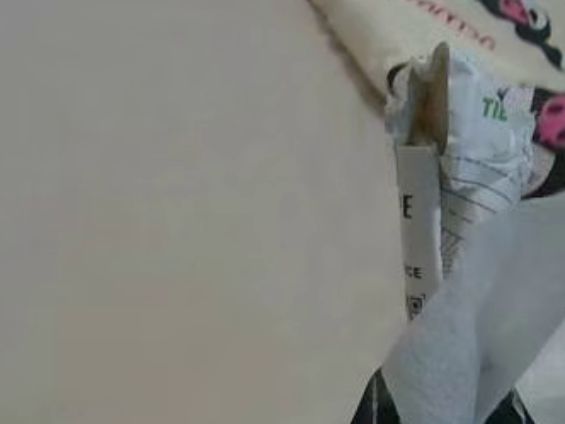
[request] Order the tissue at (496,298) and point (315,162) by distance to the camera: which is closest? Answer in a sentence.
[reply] Of the tissue at (496,298) and point (315,162), the shallower in depth is the tissue at (496,298).
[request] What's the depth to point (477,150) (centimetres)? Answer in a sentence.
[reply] Point (477,150) sits 8.7 centimeters from the camera.
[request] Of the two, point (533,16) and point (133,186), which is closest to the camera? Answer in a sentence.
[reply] Measured from the camera, the closer of point (533,16) and point (133,186) is point (133,186).
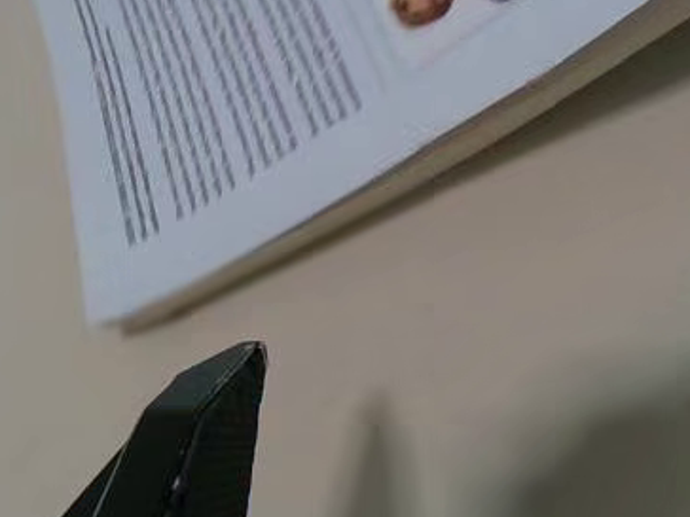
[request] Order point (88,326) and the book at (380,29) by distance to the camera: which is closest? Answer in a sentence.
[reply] Of point (88,326) and the book at (380,29), the shallower in depth is the book at (380,29).
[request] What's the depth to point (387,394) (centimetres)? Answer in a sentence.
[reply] Point (387,394) sits 17.9 centimeters from the camera.
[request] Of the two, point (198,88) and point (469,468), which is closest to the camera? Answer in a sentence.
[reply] Measured from the camera, the closer of point (198,88) and point (469,468) is point (469,468).
